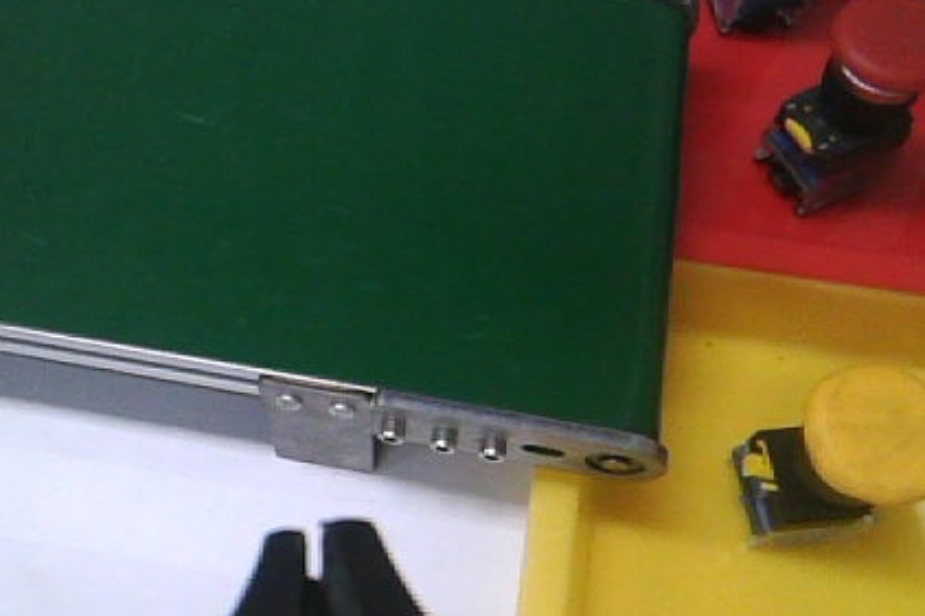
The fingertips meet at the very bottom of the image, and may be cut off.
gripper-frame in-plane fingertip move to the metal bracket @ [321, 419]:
0.1 cm to the left, 7.1 cm down
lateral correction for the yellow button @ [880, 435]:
right
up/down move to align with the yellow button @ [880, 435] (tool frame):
5.7 cm down
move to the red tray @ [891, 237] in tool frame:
20.1 cm to the right, 3.8 cm down, 27.5 cm forward
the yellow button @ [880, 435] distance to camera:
28.2 cm
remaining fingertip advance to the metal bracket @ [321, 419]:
19.2 cm
